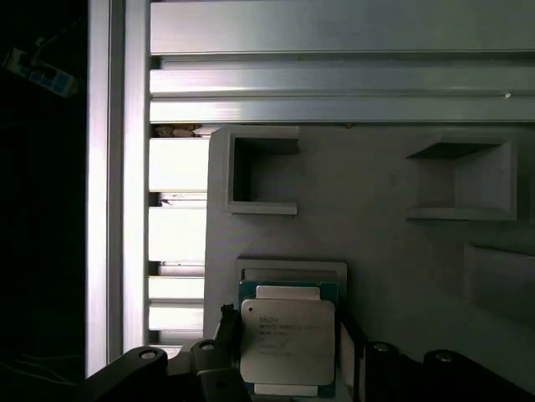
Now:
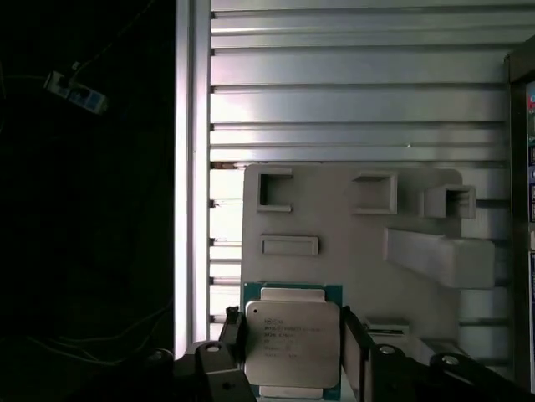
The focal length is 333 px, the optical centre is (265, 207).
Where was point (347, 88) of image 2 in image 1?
out of view
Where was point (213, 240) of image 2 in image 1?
[158, 264]
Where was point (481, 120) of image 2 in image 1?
out of view
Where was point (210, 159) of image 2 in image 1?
[150, 120]
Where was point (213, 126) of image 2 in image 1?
[156, 60]
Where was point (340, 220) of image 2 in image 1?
[386, 230]
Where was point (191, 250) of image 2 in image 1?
[119, 283]
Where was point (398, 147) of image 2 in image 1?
[488, 99]
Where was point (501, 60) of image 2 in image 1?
out of view
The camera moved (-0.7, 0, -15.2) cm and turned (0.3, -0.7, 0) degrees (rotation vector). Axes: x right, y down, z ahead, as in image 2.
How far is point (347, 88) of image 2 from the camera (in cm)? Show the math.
Same point in image 1: out of view, so can't triangulate
Depth ≈ 33.9 cm
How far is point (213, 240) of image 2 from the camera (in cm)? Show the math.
Same point in image 1: (158, 264)
Lens distortion: small
Without the rotation = (158, 264) rotated by (-0.3, 0.7, 0) degrees = (162, 266)
Disparity in x = 162 − 213 = -51 px
Pixels from centre = 162 − 265 = -103 px
Depth = (focal length × move right − pixels from centre × move ahead) / disparity = (333 × (-0.7) − (-103) × (-15.2)) / (-51) = (-233.1 − 1565.6) / (-51) = -1798.7 / (-51) = 35.3 cm
